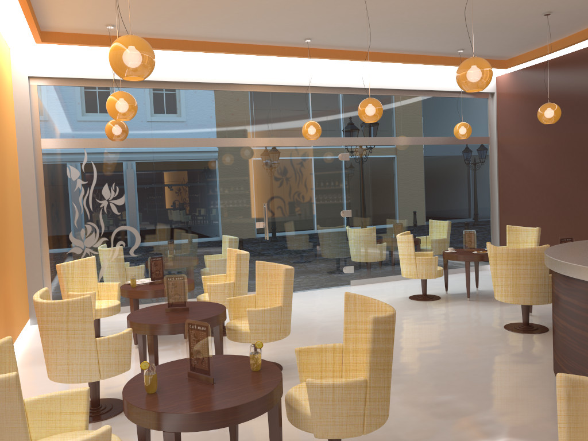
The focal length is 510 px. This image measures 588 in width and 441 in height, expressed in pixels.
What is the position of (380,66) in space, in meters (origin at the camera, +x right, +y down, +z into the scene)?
(1.54, -2.73, 9.07)

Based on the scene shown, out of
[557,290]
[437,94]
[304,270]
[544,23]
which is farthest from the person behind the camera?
[437,94]

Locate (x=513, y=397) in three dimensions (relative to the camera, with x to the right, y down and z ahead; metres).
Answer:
(1.74, 1.40, 4.03)

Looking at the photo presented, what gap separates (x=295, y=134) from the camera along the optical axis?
340 inches

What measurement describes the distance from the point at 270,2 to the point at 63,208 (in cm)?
412

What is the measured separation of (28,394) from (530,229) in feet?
23.8

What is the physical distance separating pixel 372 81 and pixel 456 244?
139 inches

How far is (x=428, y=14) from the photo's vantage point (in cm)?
681

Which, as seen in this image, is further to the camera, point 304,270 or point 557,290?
point 304,270

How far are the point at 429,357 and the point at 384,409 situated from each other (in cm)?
237

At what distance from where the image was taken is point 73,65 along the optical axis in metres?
7.31

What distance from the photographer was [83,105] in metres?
7.45

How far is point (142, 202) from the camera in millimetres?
7792

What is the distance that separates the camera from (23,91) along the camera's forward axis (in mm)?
7097

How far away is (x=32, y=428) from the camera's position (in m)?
2.67

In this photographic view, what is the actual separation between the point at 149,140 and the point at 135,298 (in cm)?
292

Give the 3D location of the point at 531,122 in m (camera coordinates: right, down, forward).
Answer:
(4.31, -1.79, 9.23)

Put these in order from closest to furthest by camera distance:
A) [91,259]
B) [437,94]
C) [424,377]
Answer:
1. [424,377]
2. [91,259]
3. [437,94]

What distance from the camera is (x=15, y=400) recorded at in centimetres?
206

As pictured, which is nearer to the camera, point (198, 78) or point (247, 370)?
point (247, 370)

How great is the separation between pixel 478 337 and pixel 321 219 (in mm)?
3785

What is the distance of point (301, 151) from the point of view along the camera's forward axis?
8.69 metres

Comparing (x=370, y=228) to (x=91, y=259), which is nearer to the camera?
(x=91, y=259)
